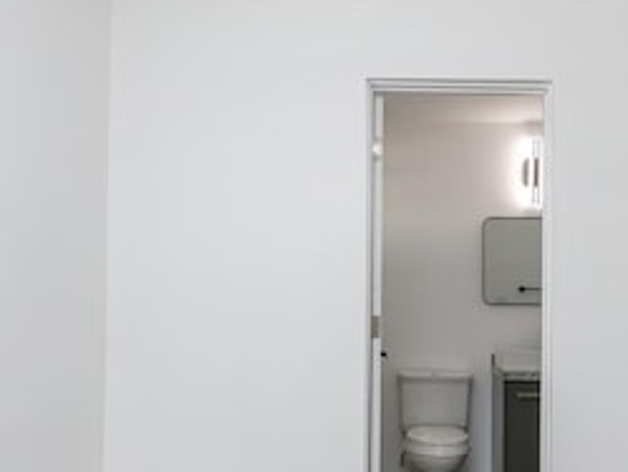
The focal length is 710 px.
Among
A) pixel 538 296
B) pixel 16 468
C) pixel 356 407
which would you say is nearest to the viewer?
pixel 16 468

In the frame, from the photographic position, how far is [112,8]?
9.54 ft

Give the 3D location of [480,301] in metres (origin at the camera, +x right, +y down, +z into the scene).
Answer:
(1.05, 0.41, 4.29)

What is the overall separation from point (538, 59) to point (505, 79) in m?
0.15

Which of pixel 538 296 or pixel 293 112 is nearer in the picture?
pixel 293 112

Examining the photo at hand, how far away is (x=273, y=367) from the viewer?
8.81ft

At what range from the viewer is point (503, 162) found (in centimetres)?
436

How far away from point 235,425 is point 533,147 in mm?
2640

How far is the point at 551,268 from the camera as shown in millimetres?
2582

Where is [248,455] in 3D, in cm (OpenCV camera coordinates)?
(-23, 83, 266)

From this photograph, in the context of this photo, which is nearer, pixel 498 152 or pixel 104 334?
pixel 104 334

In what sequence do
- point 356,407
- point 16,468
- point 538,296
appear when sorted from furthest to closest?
point 538,296 > point 356,407 > point 16,468

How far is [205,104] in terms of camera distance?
2825mm

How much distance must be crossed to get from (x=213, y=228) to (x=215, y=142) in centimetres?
32

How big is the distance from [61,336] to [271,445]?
0.82m

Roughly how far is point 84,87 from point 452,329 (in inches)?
100

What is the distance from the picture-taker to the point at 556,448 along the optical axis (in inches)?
98.4

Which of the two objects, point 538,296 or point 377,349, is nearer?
point 377,349

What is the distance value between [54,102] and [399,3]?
126 cm

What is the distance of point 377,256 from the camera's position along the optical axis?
2.83 meters

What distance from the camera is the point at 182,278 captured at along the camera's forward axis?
9.07ft

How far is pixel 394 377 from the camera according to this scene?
13.8ft

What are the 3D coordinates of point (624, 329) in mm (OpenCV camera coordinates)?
(1176, 351, 2504)
